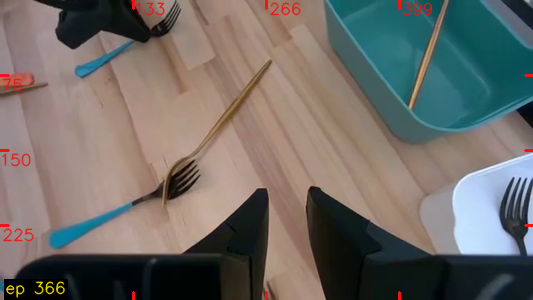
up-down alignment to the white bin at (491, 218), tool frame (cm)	9.5 down
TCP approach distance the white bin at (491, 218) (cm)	12.1
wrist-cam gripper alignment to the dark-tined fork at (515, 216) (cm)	22.5 right, then 8.9 down
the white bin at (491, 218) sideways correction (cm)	20.7 right
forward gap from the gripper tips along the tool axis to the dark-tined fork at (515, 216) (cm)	11.8
